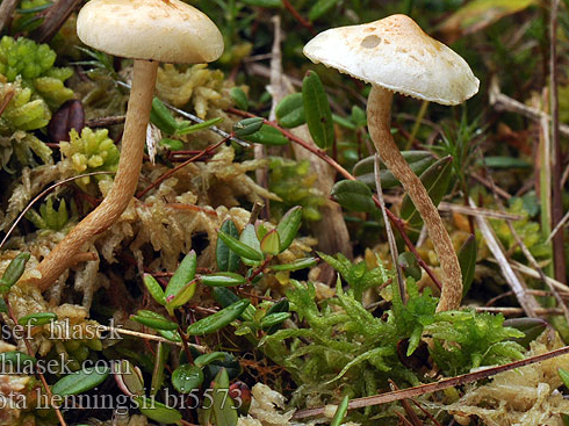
Query: Of the spot at (x=537, y=223) and the small mushroom at (x=413, y=78), which sits deeper in the scene? Tell me briefly.
Result: The spot at (x=537, y=223) is further.
Query: What's the z-distance of the thin brown stick at (x=445, y=383) from the camera? Tell me briefly.
Result: About 0.185 meters.
Query: Compute the depth of the mushroom stem at (x=121, y=180) in camera coordinates. Tell me briefly.
Result: Depth: 0.191 meters.
